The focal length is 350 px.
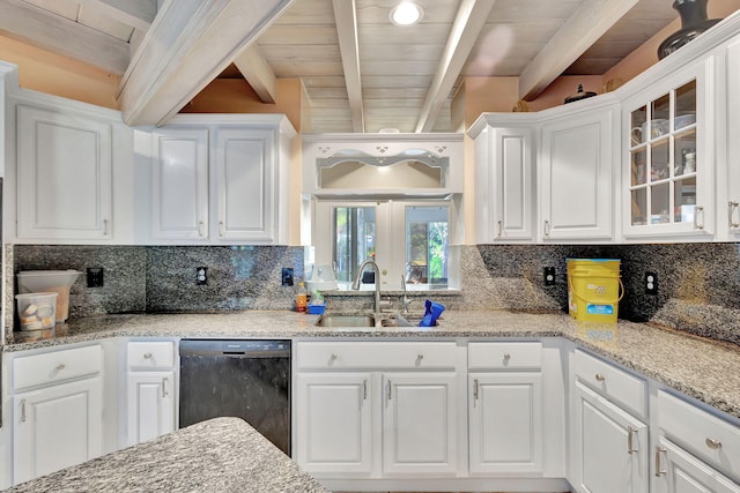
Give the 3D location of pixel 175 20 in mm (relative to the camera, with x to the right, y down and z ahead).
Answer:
(-791, -920, 1427)

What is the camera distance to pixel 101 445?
1.87 meters

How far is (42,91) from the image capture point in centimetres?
201

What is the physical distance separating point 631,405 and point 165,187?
267 centimetres

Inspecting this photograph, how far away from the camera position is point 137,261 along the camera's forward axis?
2.49 meters

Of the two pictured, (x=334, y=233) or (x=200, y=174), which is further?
(x=334, y=233)

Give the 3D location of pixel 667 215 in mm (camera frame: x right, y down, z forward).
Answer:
(1344, -141, 1587)

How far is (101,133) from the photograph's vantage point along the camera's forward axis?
207 centimetres

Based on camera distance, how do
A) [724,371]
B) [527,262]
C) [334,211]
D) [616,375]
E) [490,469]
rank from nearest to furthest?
[724,371] → [616,375] → [490,469] → [527,262] → [334,211]

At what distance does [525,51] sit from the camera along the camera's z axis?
2168 millimetres

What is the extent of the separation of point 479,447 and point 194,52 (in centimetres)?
235

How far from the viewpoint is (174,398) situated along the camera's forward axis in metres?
1.93

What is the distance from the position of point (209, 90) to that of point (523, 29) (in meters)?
2.08

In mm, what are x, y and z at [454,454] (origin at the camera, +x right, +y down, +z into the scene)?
(463, 1133, 1914)

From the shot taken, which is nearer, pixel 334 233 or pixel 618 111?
pixel 618 111

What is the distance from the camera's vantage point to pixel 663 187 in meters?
1.62

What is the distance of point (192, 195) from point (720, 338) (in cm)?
291

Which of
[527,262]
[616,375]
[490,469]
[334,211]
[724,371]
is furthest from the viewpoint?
[334,211]

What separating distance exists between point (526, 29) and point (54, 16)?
8.28 feet

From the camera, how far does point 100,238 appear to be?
2.07 m

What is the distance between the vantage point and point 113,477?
25.8 inches

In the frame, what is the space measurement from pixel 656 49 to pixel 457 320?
192 centimetres
